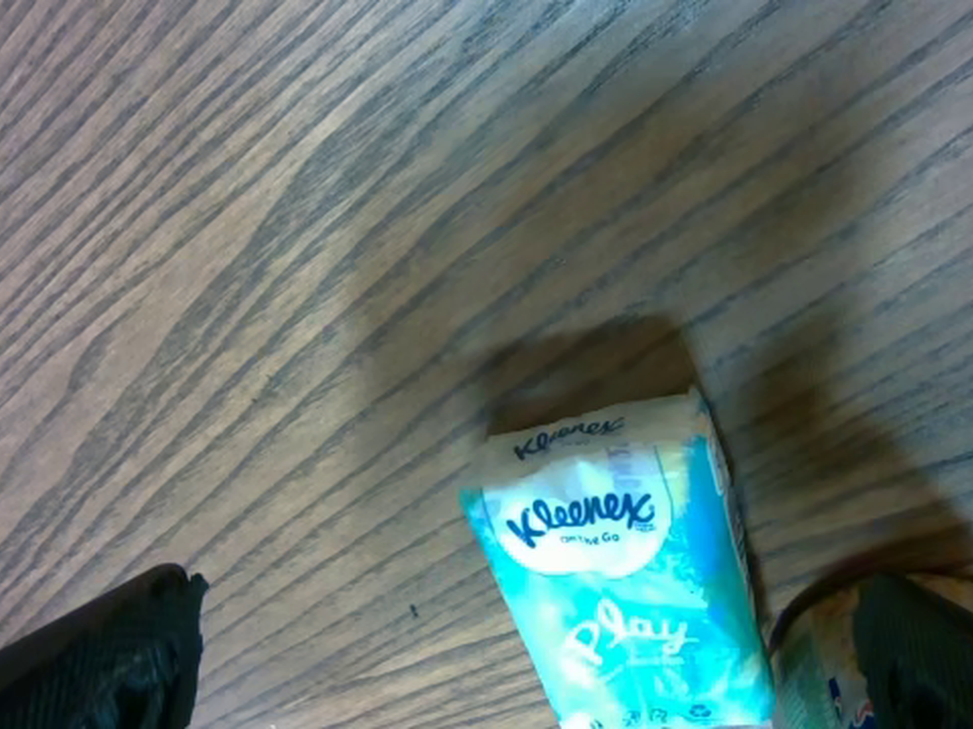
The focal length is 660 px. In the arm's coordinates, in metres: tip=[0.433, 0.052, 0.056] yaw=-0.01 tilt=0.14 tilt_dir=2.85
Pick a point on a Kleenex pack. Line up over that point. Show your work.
Kleenex pack: at (596, 503)
Going straight down, the gripper lands at: (568, 468)
Offset right in the picture ≈ 0.006 m
Offset up in the picture ≈ -0.006 m
Picture right, in the arm's axes = (cos(yaw), sin(yaw)) = (cos(-0.01), sin(-0.01)) = (1.000, -0.010)
Picture up, in the arm's axes = (-sin(yaw), cos(yaw)) = (0.010, 1.000)
Move = offset right × picture right + offset up × picture up = 0.006 × (1.000, -0.010) + (-0.006) × (0.010, 1.000) = (0.006, -0.006) m
Goal = tip + move = (0.433, 0.052) + (0.006, -0.006) = (0.439, 0.046) m
Distance to move = √(0.006² + (-0.006)²) = 0.008 m
Lined up before moving (within 0.02 m)? 0.008 < 0.02, so yes
